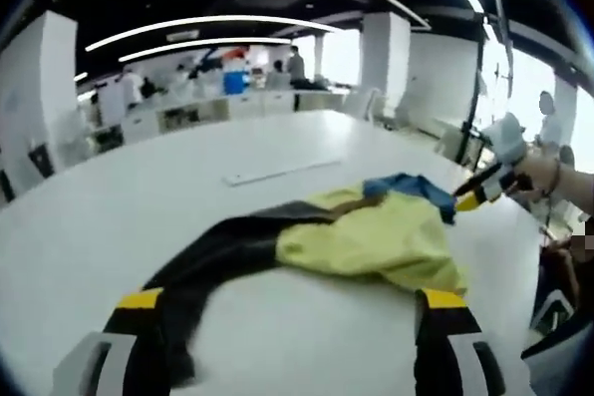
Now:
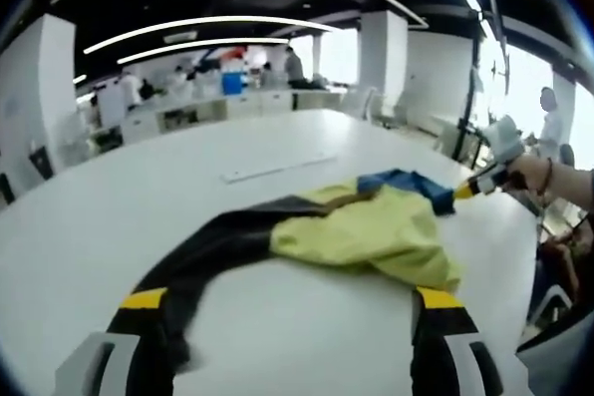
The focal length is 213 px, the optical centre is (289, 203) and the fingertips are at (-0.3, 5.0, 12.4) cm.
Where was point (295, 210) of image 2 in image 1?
[301, 217]
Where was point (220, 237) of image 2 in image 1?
[224, 245]
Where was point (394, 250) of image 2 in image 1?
[403, 261]
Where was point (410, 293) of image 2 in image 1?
[414, 298]
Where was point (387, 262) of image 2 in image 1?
[396, 272]
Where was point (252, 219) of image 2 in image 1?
[257, 226]
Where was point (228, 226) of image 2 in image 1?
[232, 234]
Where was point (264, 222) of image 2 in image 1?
[269, 230]
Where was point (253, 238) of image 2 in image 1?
[258, 247]
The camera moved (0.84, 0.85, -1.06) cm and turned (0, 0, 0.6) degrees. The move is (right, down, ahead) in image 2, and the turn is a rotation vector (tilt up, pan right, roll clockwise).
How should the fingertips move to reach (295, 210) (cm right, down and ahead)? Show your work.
Match in image 1: (301, 217)
Lens distortion: small
With the camera's turn undone = (301, 217) rotated by (0, 0, -0.6) degrees = (301, 217)
Shift in y = 217 - 210 = 7 px, too small to triangulate
Depth ~ 31.5 cm
Right of the camera = (x - centre x) * depth / focal length = (295 - 289) * 31.5 / 213 = 0.9 cm
Down from the camera = (y - centre y) * depth / focal length = (210 - 203) * 31.5 / 213 = 1.0 cm
Offset = (right, down, depth) - fingertips = (0.9, 1.0, 31.5) - (-0.3, 5.0, 12.4) = (1.2, -4.0, 19.1) cm
Between the fingers? no
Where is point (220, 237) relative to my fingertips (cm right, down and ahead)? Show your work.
Match in image 1: (224, 245)
Lens distortion: small
With the camera's turn undone = (224, 245) rotated by (0, 0, -0.6) degrees = (224, 246)
Shift in y = 246 - 237 = 9 px, too small to triangulate
Depth ~ 26.3 cm
Right of the camera ~ -9.0 cm
Down from the camera ~ 4.5 cm
Offset = (right, down, depth) - fingertips = (-9.0, 4.5, 26.3) - (-0.3, 5.0, 12.4) = (-8.7, -0.5, 13.9) cm
Between the fingers? no
